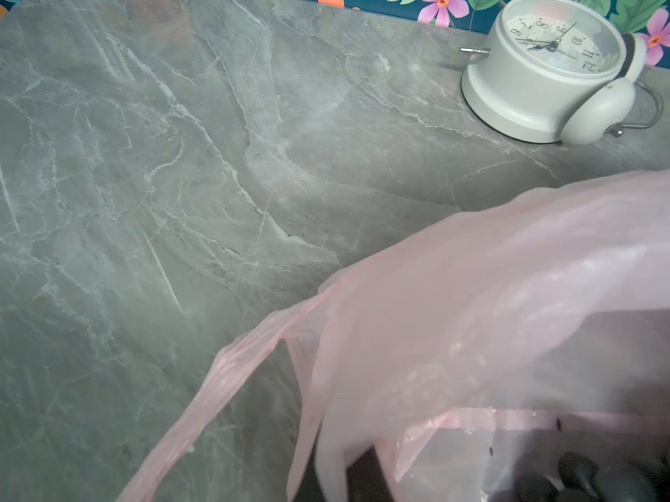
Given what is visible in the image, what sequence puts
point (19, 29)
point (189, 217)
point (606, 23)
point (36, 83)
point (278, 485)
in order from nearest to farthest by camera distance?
point (278, 485), point (189, 217), point (606, 23), point (36, 83), point (19, 29)

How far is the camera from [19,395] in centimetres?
15.5

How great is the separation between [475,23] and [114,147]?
39.6 cm

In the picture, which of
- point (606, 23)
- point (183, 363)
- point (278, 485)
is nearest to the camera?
point (278, 485)

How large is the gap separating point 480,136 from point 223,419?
0.906 ft

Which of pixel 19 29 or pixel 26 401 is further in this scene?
pixel 19 29

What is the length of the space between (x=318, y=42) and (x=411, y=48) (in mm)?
96

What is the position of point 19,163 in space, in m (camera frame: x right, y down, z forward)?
(-0.230, -0.060, 0.216)

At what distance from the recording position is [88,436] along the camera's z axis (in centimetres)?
14.9

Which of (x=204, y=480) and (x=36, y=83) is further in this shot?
(x=36, y=83)

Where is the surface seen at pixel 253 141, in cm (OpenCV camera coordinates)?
(-6.5, -8.3, 23.1)

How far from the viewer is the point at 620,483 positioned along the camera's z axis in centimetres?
12.0

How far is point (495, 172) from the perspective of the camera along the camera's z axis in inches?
9.00

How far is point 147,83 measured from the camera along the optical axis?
9.99 inches

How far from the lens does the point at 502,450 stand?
0.150 m

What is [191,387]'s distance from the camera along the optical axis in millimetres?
159

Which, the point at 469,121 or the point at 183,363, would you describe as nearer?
the point at 183,363

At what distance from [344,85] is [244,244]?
0.171 meters

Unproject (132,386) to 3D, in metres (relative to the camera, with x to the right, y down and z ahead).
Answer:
(-0.110, 0.070, 0.158)

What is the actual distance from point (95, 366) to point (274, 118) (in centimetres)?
20.1

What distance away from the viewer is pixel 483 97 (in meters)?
0.241

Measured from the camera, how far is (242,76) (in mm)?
262

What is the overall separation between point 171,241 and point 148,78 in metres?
0.159
